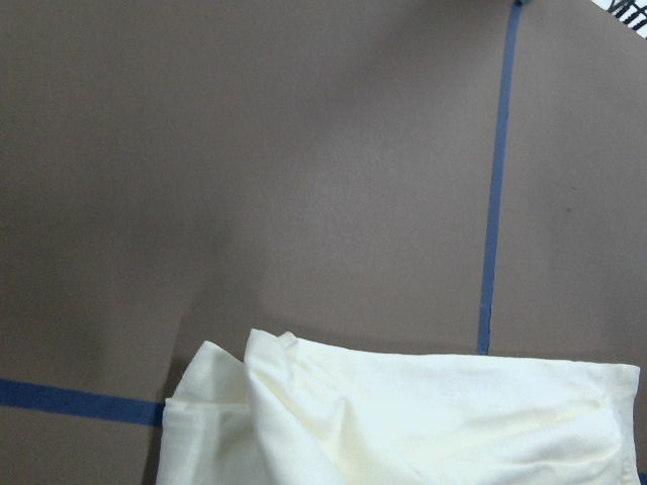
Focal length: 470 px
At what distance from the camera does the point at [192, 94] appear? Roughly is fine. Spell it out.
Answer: two hundred forty millimetres
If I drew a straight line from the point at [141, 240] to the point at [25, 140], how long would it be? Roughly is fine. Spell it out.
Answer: sixty-four millimetres
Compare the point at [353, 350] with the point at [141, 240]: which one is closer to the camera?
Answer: the point at [141, 240]
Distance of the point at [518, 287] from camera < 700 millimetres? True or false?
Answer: true
